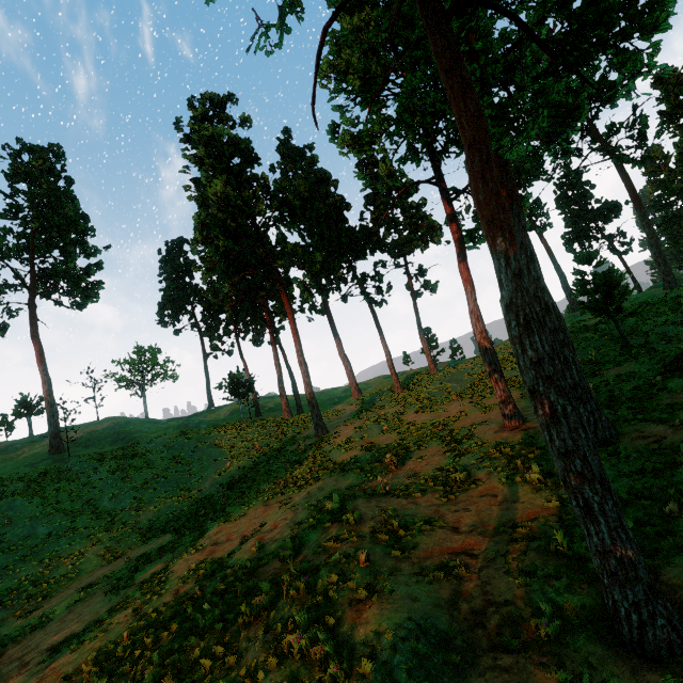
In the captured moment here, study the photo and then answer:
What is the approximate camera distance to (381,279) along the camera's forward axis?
1252 inches

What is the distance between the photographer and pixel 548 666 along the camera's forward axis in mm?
4910

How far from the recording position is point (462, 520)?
31.6 feet

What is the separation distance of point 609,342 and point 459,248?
14.2m

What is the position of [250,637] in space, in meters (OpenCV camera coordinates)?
(-2.03, 6.60, 7.61)

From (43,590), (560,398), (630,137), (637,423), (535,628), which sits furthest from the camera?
(630,137)

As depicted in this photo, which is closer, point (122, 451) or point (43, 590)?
point (43, 590)

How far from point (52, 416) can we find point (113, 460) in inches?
459

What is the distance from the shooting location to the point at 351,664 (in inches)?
222

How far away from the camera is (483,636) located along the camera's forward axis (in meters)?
5.73

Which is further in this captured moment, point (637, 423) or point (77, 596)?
point (77, 596)

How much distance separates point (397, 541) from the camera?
30.3 ft

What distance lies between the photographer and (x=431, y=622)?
6.03 metres

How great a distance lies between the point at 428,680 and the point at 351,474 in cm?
1153

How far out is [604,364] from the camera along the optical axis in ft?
62.4

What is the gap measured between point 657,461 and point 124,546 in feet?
79.9

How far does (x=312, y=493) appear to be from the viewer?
15.3 metres

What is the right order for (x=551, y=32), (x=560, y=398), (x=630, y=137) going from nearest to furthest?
(x=560, y=398), (x=630, y=137), (x=551, y=32)

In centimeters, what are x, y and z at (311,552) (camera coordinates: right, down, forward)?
(-88, 612, 992)

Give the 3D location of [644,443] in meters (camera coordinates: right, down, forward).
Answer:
(8.06, 2.72, 9.10)

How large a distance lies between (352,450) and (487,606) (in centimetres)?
1373

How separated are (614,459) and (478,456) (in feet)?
15.1

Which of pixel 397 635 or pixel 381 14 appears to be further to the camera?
pixel 381 14
